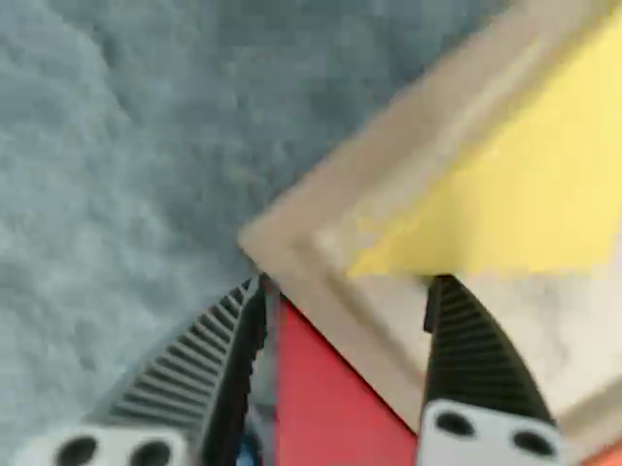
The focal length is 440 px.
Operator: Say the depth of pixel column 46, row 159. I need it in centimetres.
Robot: 10.9 centimetres.
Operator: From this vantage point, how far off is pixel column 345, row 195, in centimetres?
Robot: 10.6 centimetres.
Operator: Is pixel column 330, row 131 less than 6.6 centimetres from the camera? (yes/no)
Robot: No.
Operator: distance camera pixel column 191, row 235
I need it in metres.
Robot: 0.115 metres.
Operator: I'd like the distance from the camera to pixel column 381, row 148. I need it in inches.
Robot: 4.0 inches.
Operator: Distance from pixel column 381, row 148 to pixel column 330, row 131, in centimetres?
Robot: 1.3 centimetres.
